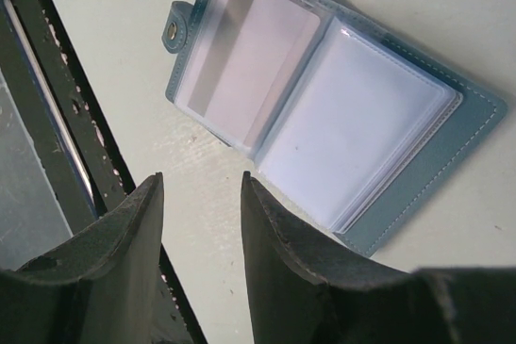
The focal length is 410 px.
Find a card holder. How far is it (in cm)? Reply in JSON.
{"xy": [356, 121], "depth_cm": 19.3}
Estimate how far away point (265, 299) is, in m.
0.09
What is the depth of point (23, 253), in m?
0.55
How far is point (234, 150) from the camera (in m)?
0.27
